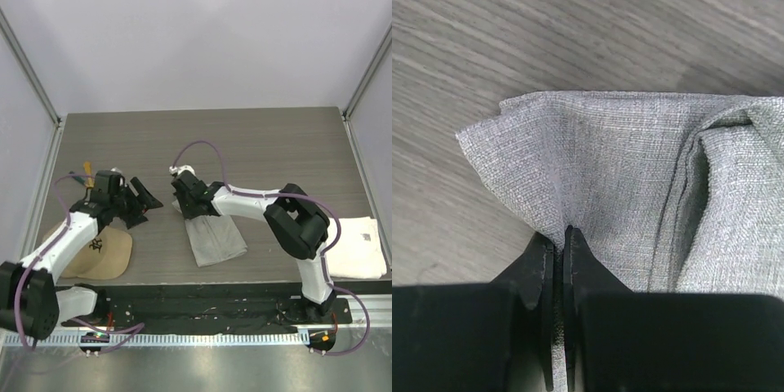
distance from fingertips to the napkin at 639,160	4.6 cm
